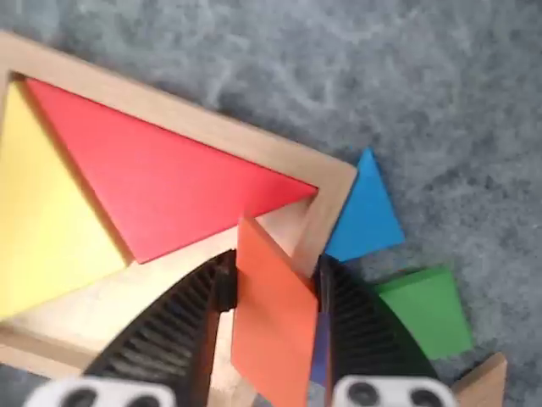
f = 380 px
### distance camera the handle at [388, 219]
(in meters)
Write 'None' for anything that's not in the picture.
None

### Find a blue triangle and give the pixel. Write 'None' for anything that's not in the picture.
[364, 213]

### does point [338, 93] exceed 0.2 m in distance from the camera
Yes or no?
No

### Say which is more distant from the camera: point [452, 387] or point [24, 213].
Point [452, 387]

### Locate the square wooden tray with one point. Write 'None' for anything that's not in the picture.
[170, 109]

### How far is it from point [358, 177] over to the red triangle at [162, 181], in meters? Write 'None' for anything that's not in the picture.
0.065 m

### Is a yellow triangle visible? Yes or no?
Yes

